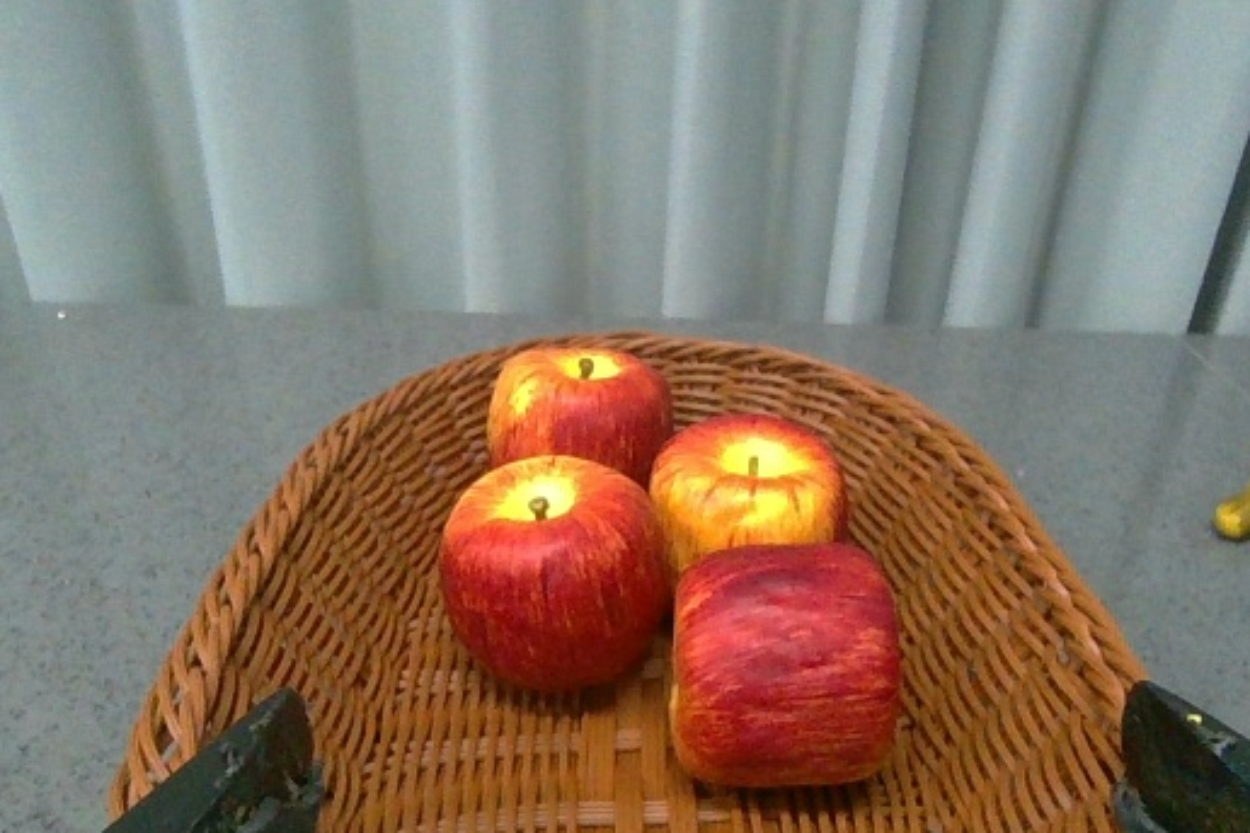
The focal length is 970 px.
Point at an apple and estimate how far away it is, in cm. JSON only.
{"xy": [555, 592], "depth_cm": 27.3}
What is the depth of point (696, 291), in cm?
65.4
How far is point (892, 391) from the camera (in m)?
0.378
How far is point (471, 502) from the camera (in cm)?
29.5
